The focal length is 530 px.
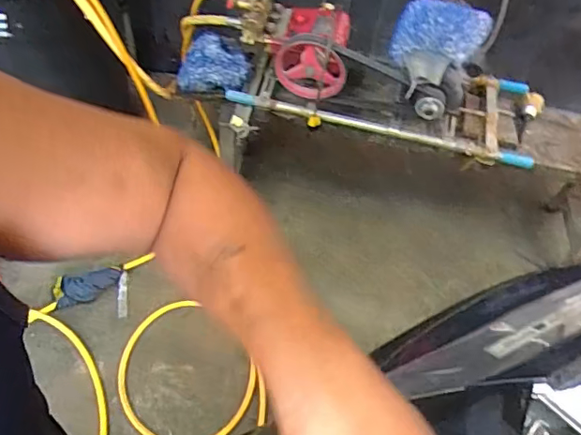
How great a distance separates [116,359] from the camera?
1.458 m

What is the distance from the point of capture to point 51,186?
0.893 feet

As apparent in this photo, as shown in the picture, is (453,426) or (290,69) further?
(290,69)

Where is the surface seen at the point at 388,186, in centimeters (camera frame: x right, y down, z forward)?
(36.6, -11.7, 197.3)

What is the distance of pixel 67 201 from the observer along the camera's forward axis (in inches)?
11.28

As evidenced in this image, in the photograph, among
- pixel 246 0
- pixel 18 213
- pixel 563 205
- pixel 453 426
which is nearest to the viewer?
pixel 18 213

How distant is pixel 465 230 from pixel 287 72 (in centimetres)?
84.4

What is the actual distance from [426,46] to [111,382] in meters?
1.179

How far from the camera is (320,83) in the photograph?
1.366m

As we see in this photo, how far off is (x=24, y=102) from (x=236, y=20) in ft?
3.761

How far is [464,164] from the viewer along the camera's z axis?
4.702 feet

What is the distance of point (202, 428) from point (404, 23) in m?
1.135

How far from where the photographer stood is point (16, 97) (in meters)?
0.281

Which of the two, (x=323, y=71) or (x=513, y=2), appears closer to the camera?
(x=323, y=71)

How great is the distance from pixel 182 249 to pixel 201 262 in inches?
0.76

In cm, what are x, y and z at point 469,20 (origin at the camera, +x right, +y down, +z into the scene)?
(42.8, -47.3, 126.7)

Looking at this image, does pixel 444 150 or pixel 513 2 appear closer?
pixel 444 150

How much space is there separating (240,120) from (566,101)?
139.5 centimetres

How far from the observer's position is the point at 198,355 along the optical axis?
1478 mm

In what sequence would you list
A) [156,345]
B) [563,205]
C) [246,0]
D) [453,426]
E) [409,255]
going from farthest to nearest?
[563,205] > [409,255] > [156,345] > [246,0] > [453,426]

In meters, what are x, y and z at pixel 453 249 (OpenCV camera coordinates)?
(0.533, 0.106, 1.734)

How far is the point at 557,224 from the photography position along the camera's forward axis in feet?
6.023

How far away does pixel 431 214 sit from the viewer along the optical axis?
6.009 ft
